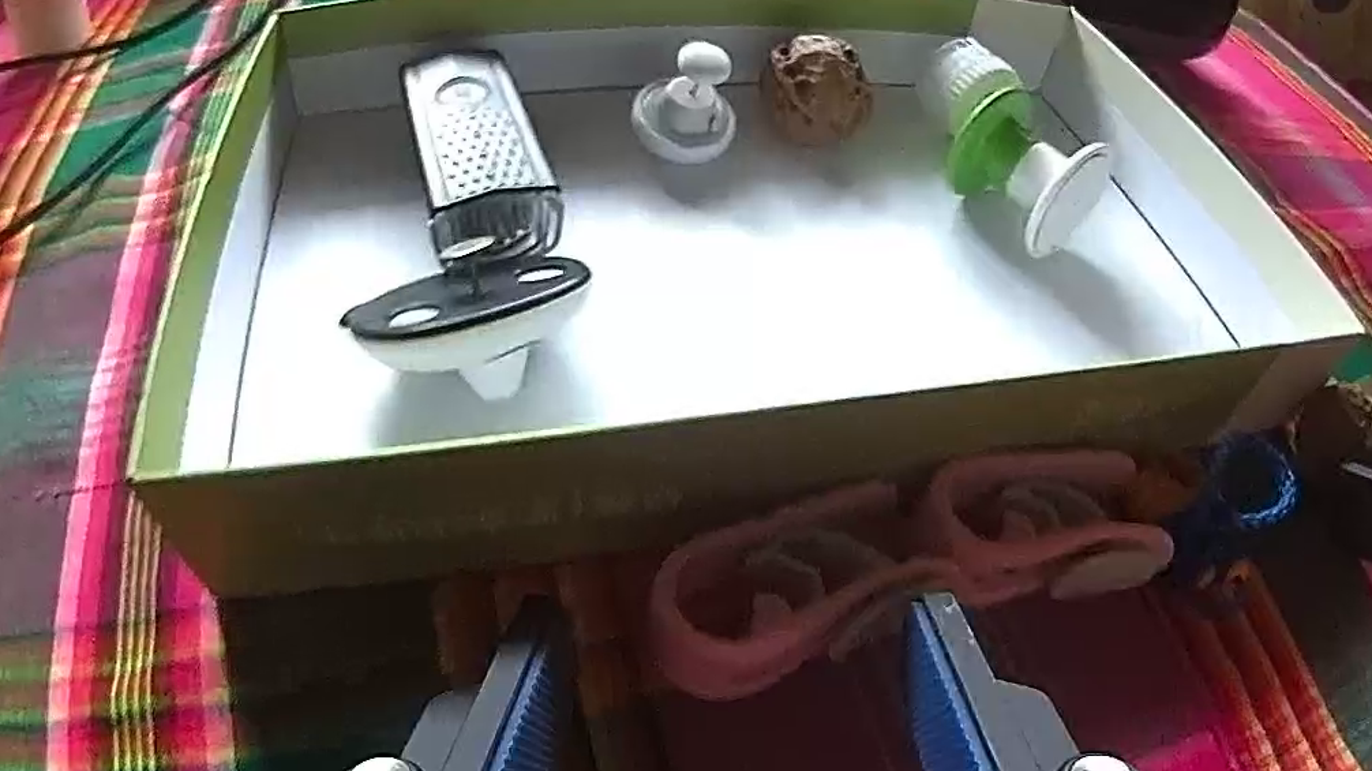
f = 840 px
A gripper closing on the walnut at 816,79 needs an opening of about 2.8 cm.
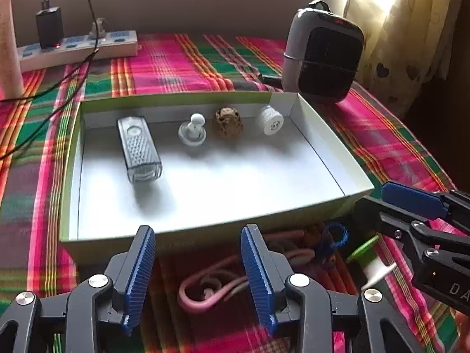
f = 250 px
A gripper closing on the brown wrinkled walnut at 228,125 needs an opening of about 2.7 cm.
